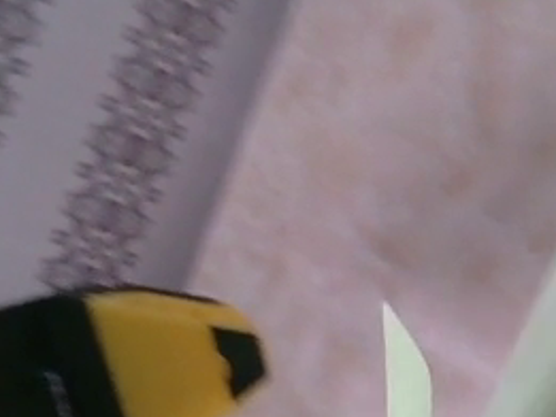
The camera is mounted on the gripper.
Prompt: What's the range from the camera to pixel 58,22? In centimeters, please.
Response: 72.0 cm.

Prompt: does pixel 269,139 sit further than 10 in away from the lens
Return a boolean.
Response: True

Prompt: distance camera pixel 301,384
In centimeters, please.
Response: 49.2 cm.

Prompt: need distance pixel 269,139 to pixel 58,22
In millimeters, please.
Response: 196 mm.

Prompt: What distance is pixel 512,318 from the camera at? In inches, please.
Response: 13.6 in.

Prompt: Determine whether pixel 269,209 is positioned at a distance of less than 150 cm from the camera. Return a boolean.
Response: True

